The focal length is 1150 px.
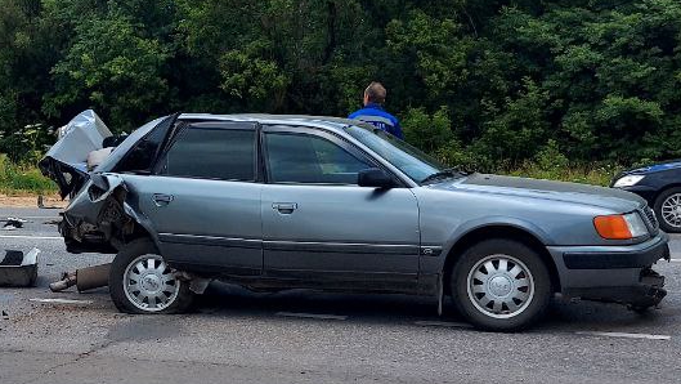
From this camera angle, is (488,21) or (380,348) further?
(488,21)

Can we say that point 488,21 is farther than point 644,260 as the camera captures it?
Yes

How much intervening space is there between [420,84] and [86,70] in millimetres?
10012

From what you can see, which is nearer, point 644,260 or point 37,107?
point 644,260

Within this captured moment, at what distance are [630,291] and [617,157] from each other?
2242 centimetres

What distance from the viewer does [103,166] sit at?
9.64 metres

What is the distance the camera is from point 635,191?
1706 centimetres

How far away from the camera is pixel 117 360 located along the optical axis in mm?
8035

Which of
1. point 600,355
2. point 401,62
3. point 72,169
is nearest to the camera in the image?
point 600,355

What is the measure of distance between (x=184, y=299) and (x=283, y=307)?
93 cm

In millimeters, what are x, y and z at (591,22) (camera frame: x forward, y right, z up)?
(31581, 6568, 4487)

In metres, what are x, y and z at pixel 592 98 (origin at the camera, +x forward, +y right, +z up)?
(31.36, 6.55, 2.46)

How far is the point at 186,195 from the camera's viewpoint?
30.6 feet

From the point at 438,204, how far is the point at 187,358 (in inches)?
90.0

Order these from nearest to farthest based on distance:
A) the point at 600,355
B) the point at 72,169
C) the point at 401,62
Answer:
the point at 600,355, the point at 72,169, the point at 401,62

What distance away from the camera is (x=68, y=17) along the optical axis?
35555 millimetres

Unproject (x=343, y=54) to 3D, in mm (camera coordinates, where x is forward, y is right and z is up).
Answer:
(32939, 40, 3885)

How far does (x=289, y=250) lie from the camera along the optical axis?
29.9ft

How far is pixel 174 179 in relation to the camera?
30.9 ft

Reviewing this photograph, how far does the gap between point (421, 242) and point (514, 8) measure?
81.1ft

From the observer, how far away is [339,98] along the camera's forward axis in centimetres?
3265

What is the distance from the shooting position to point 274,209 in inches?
360

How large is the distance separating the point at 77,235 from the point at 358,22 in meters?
23.9
